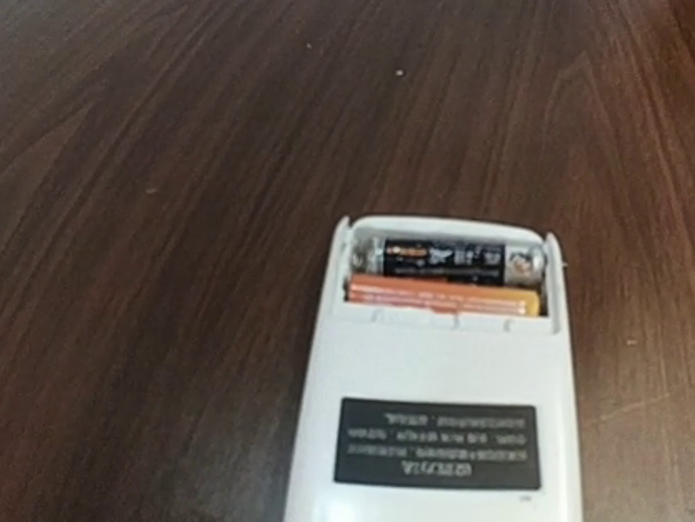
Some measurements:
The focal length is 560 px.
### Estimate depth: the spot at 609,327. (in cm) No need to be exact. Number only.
13

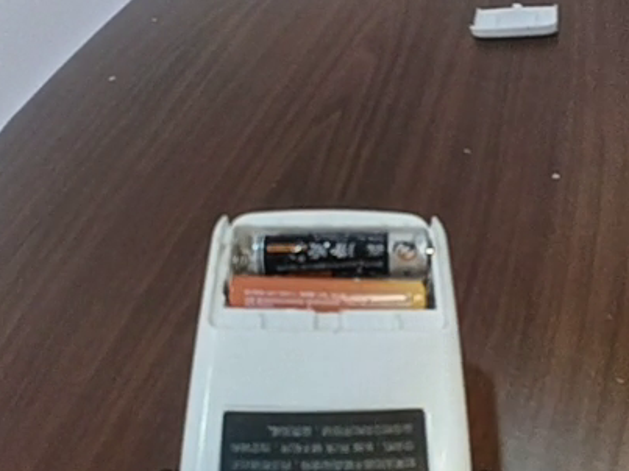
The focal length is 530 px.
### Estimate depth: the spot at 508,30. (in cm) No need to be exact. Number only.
26

